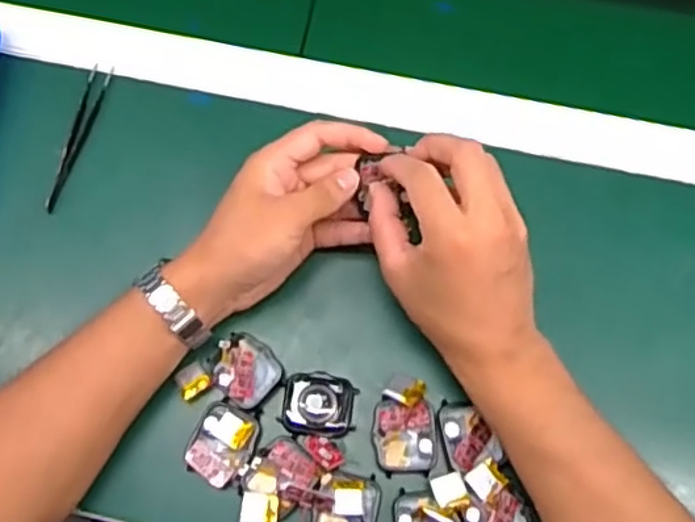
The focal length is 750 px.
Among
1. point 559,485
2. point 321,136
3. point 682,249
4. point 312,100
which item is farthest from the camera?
point 312,100

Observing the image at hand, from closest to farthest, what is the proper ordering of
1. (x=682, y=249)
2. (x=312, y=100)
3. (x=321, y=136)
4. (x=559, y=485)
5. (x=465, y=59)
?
(x=559, y=485) < (x=321, y=136) < (x=682, y=249) < (x=312, y=100) < (x=465, y=59)

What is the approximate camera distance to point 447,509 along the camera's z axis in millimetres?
444

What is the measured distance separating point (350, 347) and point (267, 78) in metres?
0.22

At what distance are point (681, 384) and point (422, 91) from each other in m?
0.28

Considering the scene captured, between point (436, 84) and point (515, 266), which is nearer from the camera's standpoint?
point (515, 266)

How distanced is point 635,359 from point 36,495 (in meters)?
0.37

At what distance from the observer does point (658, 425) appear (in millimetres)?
479

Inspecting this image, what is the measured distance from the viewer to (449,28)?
611 mm

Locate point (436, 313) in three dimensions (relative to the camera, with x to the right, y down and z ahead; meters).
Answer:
(0.050, 0.029, 0.422)

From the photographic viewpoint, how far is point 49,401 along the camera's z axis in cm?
41.8

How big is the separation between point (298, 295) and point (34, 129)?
0.710 ft

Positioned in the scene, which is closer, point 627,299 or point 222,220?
point 222,220

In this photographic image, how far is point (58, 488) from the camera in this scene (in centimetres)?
42.1

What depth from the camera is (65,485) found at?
1.387 feet

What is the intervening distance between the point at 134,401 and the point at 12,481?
0.08m

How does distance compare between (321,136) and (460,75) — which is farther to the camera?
(460,75)

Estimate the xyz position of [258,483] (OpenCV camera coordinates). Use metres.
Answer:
(-0.054, 0.135, 0.457)

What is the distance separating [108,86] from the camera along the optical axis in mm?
534

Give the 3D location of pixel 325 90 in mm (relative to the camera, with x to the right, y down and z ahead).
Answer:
(-17, -130, 572)

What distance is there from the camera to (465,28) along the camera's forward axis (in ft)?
2.00

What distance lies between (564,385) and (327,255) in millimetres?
173

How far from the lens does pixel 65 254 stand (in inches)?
19.84
